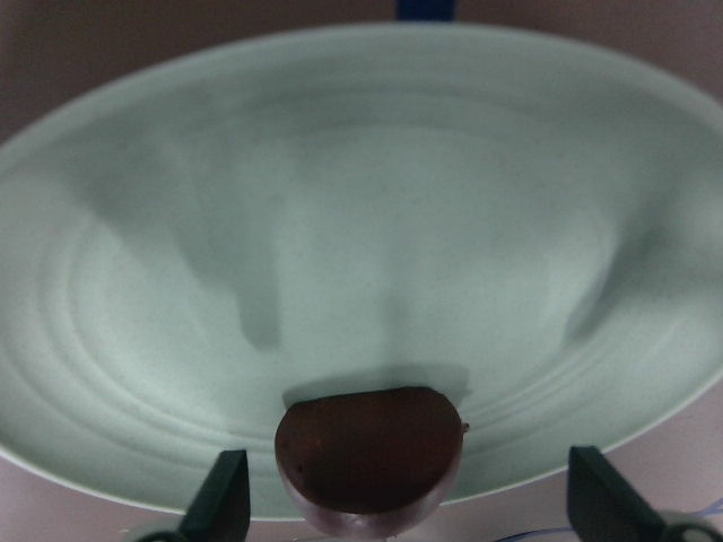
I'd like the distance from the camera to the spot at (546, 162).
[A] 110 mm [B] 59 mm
[A]
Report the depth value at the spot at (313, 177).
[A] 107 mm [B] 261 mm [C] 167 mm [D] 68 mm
[A]
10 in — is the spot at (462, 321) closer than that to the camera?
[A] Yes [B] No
[A]
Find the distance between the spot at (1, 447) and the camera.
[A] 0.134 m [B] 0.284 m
[A]
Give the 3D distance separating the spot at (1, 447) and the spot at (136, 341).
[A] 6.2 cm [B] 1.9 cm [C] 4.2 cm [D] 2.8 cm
[C]
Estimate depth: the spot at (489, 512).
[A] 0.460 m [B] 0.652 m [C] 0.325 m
[C]
